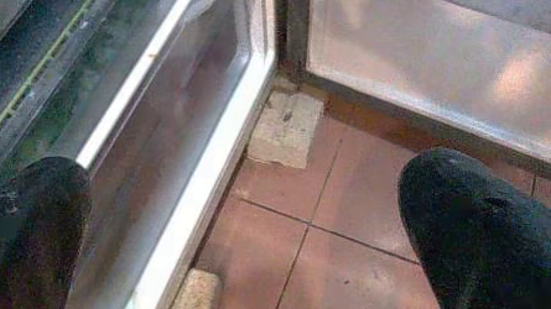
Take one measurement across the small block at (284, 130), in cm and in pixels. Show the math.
Physical size ~ 11.1 cm
Edge pixels: (275, 162), (296, 93)
Size in the image = sqrt((296 - 275)**2 + (162 - 93)**2) = 72 px
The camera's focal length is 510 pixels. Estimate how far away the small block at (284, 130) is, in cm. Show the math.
Depth = focal length * physical size / size in the image = 510 * 11.1 / 72 = 78.6 cm
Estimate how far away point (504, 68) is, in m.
0.542
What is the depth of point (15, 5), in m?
0.431
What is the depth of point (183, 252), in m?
0.619
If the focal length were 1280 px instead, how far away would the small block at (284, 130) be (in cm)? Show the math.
Depth = focal length * physical size / size in the image = 1280 * 11.1 / 72 = 197.3 cm
